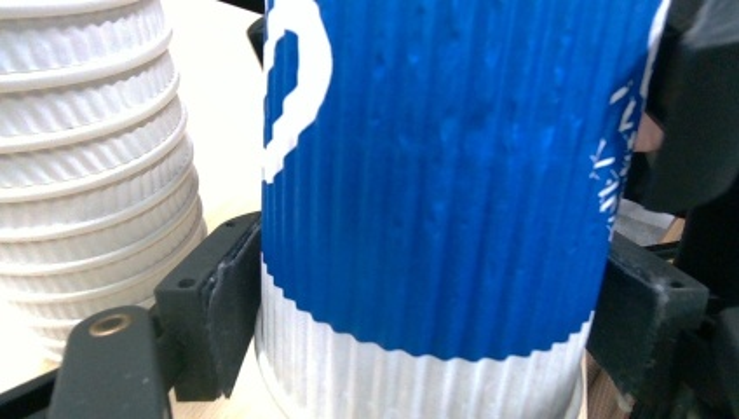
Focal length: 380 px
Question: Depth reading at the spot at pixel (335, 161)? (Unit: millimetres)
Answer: 47 mm.

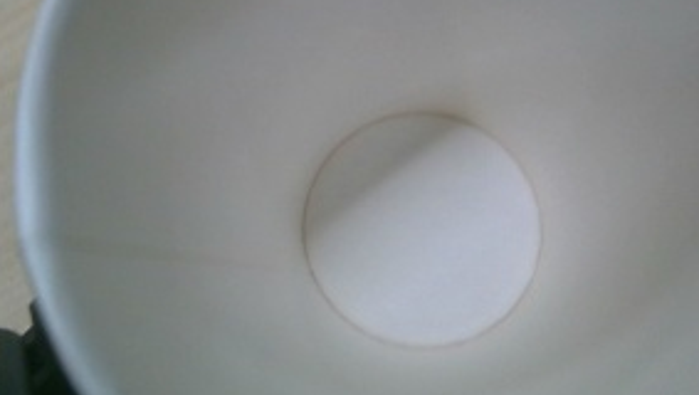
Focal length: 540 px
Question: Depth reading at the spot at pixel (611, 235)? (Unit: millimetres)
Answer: 94 mm.

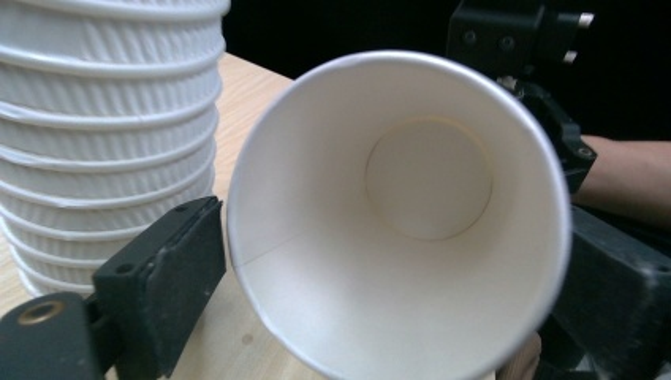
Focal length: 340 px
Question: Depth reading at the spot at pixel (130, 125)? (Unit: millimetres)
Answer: 100 mm.

